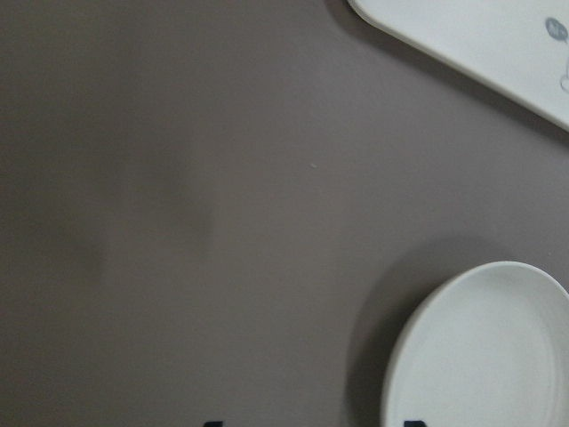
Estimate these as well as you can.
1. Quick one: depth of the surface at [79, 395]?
About 23.0 cm from the camera.
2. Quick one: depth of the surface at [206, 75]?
About 25.2 cm from the camera.
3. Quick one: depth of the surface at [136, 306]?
About 24.1 cm from the camera.
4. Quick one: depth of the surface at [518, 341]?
About 34.3 cm from the camera.
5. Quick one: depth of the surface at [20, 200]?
About 22.0 cm from the camera.
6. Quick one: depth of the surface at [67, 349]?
About 22.8 cm from the camera.
